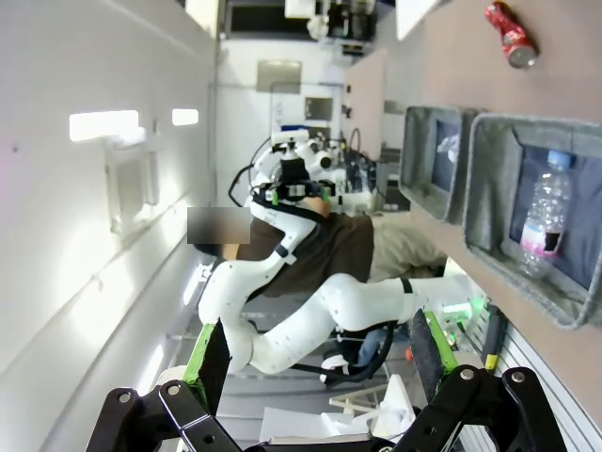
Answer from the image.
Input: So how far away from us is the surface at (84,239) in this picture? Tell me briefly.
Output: The surface at (84,239) sits about 6.7 feet away.
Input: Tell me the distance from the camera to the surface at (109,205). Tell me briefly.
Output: 7.9 feet.
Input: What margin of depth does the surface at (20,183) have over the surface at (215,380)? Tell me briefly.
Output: Close to 4.1 feet.
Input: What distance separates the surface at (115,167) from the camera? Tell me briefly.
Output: 8.1 feet from the camera.
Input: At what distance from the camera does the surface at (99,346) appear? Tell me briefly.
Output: 7.0 feet, roughly.
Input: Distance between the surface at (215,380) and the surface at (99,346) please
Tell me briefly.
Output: roughly 8.5 feet
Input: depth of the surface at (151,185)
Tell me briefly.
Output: Looks like 10.6 feet.
